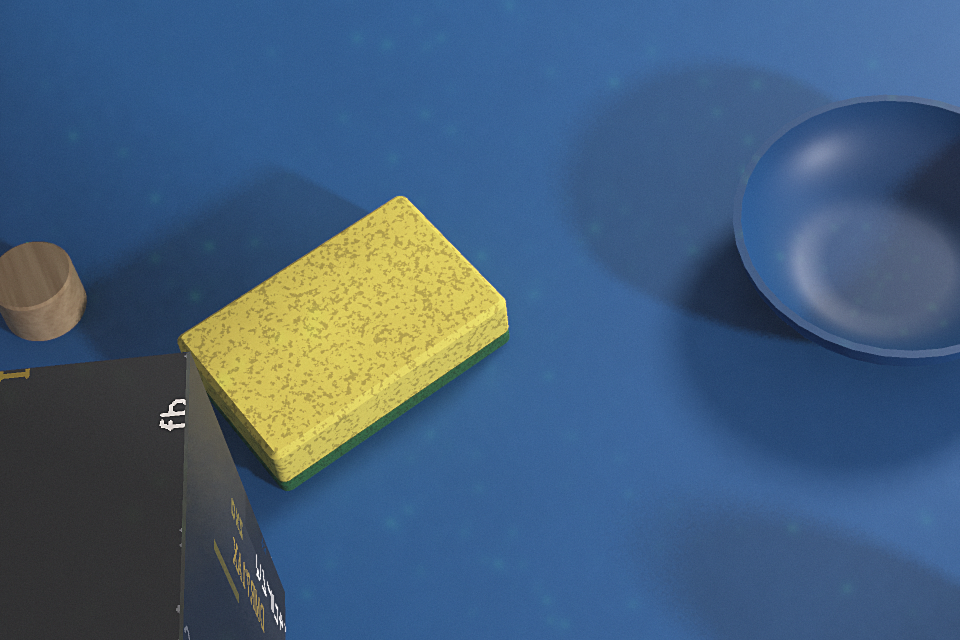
Q: Tell me how far into the scene the bowl near (x=860, y=228) sits, measured from the camera. Report lengths in centimeters. Leave out the unit.
A: 66.9
Q: Please report the distance between the lens and the cylinder near (x=40, y=291). Report lengths in centimeters. Leave out the unit.
A: 65.9
Q: How far does the sponge near (x=345, y=340) lie from the point of view of this shot? Report lengths in centimeters. Leave out the unit.
A: 63.2
Q: distance from camera to the spot at pixel (x=769, y=167)? Report lengths in centimeters. Leave out the unit.
A: 66.4
Q: dist the bowl near (x=860, y=228) to the cylinder near (x=40, y=291)? Report lengths in centimeters. Leave out the unit.
A: 30.8
Q: How distant is the sponge near (x=345, y=340) from the spot at pixel (x=809, y=378)? Report lengths in centimeters. Leave out the unit.
A: 16.8
